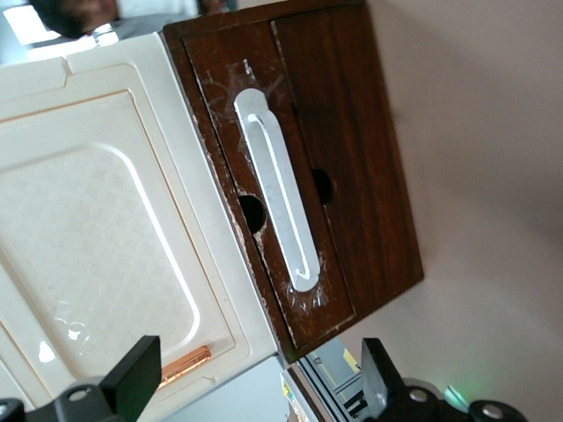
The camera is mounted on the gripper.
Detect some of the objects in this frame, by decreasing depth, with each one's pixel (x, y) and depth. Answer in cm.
dark brown wooden drawer: [316, 64], 33.2 cm
white cabinet: [115, 229], 29.7 cm

